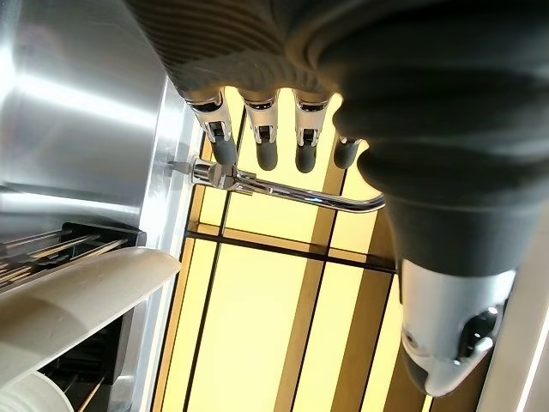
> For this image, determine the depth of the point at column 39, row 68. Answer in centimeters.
Roughly 19 centimeters.
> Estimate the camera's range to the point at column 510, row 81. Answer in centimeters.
Roughly 5 centimeters.
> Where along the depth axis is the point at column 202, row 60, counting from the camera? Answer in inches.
Roughly 3 inches.
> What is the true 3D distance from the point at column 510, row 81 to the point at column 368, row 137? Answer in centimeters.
Roughly 3 centimeters.
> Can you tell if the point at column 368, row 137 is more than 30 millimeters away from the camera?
Yep.
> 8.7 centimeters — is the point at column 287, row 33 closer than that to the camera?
Yep.
